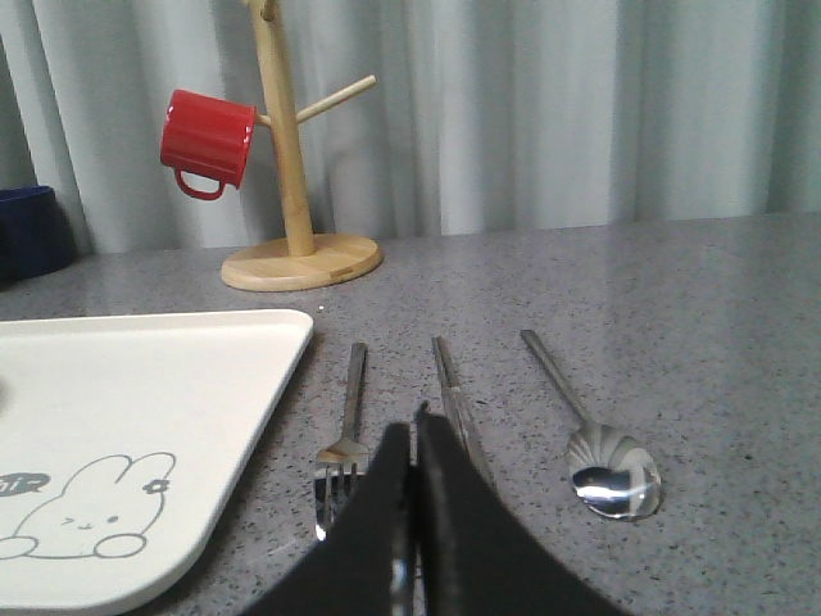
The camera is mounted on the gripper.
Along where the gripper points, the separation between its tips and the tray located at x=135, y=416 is 0.206 m.
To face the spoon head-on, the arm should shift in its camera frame down.
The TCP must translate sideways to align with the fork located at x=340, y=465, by 0.031 m to the left.
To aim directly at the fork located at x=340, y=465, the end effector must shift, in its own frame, down.
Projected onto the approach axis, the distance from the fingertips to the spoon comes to 0.129 m.
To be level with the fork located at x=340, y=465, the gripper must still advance 0.121 m.
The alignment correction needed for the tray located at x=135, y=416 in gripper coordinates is 0.154 m to the left and 0.116 m down.
